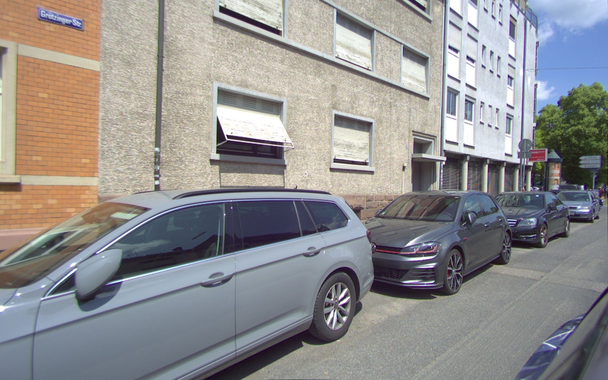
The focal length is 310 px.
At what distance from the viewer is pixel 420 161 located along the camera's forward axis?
43.1ft

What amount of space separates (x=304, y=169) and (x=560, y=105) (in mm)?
48828

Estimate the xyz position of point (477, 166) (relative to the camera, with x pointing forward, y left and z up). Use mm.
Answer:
(16872, -9542, 1032)

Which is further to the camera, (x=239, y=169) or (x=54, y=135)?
(x=239, y=169)

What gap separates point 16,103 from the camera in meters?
4.88

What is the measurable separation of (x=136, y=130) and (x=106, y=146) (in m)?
0.59

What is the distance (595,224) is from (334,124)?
11.6 metres

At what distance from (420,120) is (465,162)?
8299 millimetres

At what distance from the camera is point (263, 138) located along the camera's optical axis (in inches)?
284

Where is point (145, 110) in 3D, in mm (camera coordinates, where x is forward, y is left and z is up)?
(6025, 2956, 1404)

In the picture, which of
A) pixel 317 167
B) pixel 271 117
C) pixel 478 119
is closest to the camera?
pixel 271 117

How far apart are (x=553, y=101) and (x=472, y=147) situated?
4129cm

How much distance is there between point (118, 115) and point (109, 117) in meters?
0.16

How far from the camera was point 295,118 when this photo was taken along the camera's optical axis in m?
8.29

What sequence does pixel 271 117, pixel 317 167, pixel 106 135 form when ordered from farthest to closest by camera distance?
pixel 317 167, pixel 271 117, pixel 106 135

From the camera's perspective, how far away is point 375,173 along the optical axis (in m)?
10.5

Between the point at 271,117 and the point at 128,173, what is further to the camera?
the point at 271,117

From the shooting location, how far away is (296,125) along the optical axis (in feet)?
27.4

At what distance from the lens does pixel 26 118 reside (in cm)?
497

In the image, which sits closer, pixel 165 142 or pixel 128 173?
pixel 128 173

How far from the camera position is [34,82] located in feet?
16.4

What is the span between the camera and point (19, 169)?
4.92 metres

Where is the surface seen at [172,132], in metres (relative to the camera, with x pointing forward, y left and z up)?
(6.34, 2.57, 1.04)
